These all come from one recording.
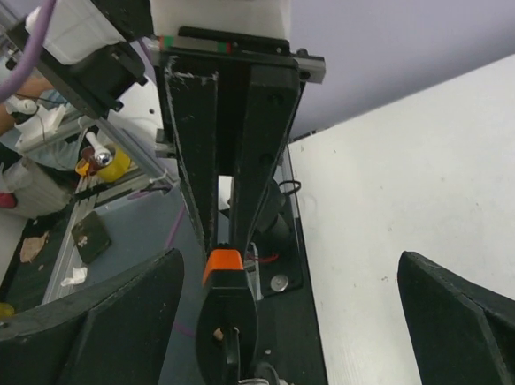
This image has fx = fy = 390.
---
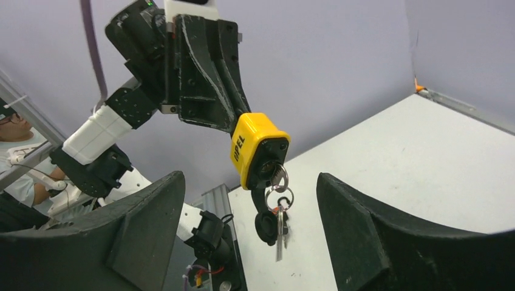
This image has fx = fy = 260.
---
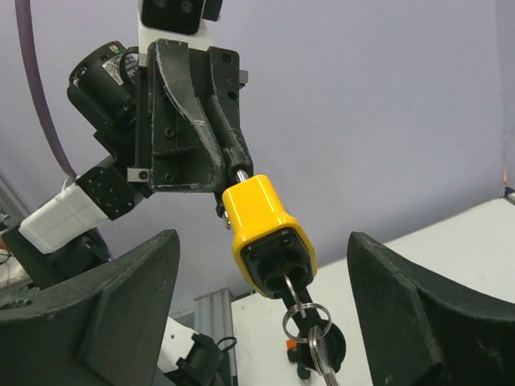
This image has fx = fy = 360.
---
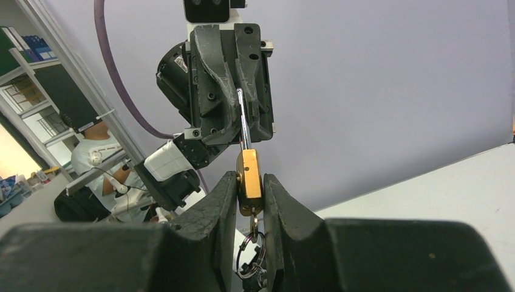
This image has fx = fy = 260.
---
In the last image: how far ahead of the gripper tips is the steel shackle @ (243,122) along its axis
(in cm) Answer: 2.1
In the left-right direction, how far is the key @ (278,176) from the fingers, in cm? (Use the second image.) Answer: right by 1.9
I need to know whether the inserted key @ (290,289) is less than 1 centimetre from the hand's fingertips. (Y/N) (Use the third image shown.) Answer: N
